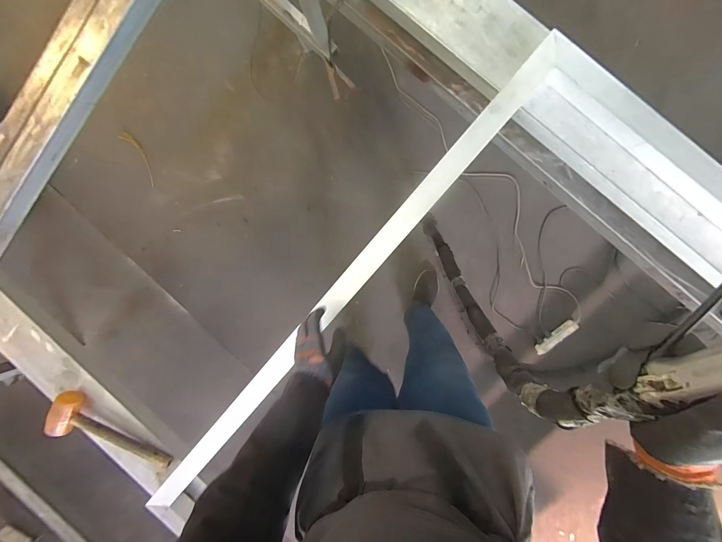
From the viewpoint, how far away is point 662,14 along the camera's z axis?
44.18 inches

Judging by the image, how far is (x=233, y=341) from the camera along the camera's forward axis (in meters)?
1.41

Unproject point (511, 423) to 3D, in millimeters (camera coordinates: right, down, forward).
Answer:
(628, 637, 1266)

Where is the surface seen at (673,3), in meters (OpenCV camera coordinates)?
(1.134, -0.971, 1.099)

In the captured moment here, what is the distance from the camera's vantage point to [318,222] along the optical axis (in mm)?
1344

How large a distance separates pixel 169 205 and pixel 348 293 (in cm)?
121.9

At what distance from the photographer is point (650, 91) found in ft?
3.95

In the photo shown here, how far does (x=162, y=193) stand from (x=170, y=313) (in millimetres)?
569

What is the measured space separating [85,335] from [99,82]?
4.735 ft

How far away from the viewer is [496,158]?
118.1 cm

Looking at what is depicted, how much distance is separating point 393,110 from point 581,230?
35.28 inches

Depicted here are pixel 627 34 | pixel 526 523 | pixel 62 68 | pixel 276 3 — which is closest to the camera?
pixel 526 523

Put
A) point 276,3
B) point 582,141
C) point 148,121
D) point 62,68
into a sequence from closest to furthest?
1. point 582,141
2. point 62,68
3. point 276,3
4. point 148,121

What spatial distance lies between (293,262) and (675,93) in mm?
1690

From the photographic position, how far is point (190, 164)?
1.40 metres

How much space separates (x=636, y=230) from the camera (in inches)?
28.93

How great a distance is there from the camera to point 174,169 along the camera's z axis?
1.41 m

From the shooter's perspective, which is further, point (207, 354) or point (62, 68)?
point (207, 354)

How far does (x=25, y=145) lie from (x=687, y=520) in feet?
4.78

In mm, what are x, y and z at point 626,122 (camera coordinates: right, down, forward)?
(503, -282, 575)

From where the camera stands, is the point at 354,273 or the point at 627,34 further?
the point at 627,34

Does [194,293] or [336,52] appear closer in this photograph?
[336,52]

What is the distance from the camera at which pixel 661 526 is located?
0.919 ft
